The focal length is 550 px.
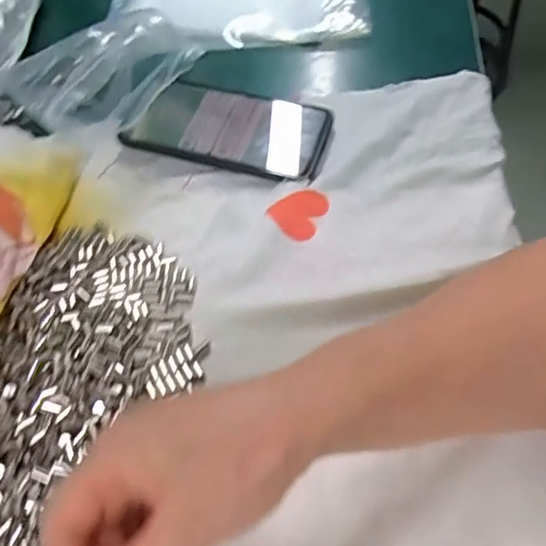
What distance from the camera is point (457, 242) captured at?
374 millimetres

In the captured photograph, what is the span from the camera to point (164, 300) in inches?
14.17

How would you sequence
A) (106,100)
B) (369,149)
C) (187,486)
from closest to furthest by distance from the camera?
1. (187,486)
2. (369,149)
3. (106,100)

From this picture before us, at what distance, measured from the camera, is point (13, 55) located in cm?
51.0

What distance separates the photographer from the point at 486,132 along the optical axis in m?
0.42

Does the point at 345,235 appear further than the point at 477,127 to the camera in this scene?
No

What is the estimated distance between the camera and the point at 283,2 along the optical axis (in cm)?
58.9

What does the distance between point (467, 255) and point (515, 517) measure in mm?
162

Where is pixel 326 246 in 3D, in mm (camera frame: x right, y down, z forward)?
(37, -18, 374)

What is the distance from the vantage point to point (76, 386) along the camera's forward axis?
1.068 ft

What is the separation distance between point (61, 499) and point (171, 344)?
14.7 centimetres

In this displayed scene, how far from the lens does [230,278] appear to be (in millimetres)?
368

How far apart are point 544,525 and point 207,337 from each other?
8.20 inches

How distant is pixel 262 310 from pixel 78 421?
12.6 cm

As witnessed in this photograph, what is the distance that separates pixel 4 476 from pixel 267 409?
0.17m

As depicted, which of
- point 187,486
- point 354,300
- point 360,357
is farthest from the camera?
point 354,300

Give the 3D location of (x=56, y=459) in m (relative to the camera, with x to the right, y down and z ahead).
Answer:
(-0.118, 0.101, 0.297)

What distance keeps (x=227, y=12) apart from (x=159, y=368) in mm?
457

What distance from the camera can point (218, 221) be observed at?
0.39 meters

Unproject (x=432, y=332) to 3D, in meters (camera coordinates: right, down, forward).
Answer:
(0.071, 0.027, 0.245)

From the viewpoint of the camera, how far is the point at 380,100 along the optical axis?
0.45 metres

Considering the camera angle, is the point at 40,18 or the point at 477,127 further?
the point at 40,18

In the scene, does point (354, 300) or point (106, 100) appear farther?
point (106, 100)
